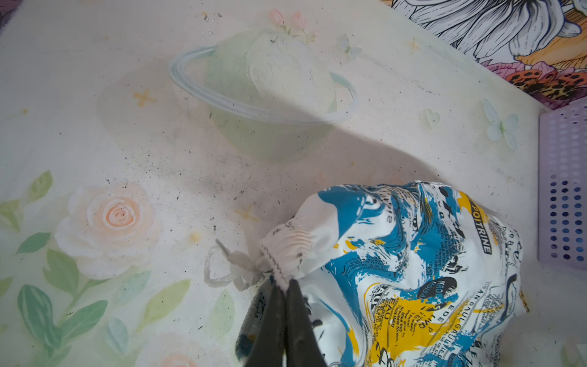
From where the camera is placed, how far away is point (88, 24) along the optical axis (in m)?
0.25

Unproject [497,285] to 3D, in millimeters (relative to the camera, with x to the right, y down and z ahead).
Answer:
(277, 133, 270)

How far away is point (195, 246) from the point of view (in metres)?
0.24

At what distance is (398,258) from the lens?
20.9cm

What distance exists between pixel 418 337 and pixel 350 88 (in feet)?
1.09

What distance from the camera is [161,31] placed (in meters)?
0.27

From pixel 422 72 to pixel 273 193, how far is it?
36.3cm

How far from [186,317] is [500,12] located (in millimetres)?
667

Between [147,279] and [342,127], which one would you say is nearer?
[147,279]

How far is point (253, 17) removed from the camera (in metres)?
0.31

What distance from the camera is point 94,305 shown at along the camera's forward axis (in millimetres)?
213

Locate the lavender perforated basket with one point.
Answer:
(563,190)

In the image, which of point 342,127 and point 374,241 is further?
point 342,127

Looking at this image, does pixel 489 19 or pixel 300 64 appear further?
pixel 489 19

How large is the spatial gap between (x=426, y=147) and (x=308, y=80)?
238 mm

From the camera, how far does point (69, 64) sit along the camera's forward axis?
23.8 centimetres

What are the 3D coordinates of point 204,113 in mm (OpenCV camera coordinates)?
(-107, -77, 271)

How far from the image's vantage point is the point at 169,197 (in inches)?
9.67
